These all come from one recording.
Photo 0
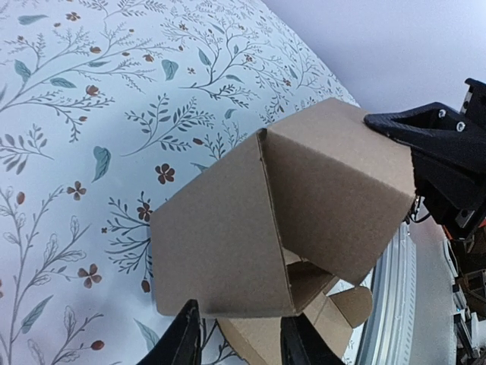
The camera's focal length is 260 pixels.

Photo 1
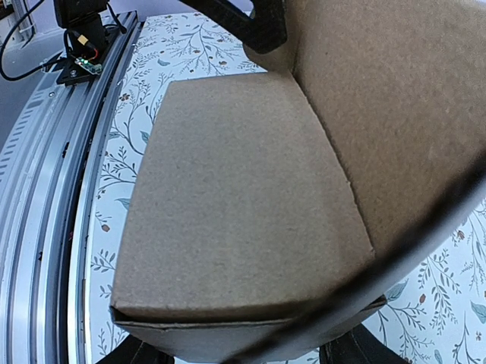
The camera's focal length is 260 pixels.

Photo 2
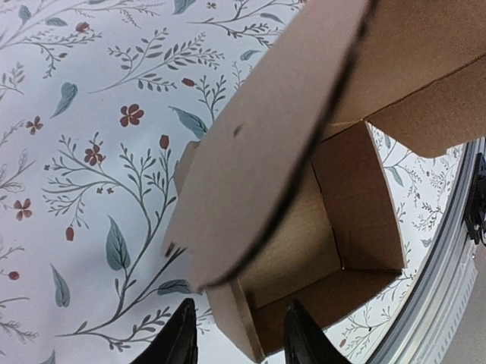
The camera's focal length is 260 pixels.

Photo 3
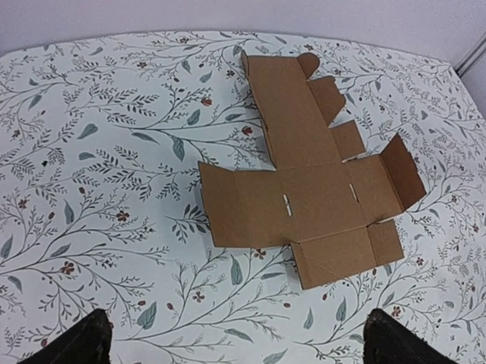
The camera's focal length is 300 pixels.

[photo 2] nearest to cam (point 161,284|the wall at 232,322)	The wall at 232,322
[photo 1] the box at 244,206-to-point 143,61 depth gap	292 mm
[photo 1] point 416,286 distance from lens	184 mm
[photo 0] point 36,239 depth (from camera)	116 mm
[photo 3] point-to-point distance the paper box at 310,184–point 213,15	340 mm
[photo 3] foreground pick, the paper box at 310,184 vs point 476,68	The paper box at 310,184
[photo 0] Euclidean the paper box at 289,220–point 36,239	141 mm
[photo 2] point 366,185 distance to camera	152 mm
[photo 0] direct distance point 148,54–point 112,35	45 mm
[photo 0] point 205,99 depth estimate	254 mm
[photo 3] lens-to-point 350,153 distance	417 mm
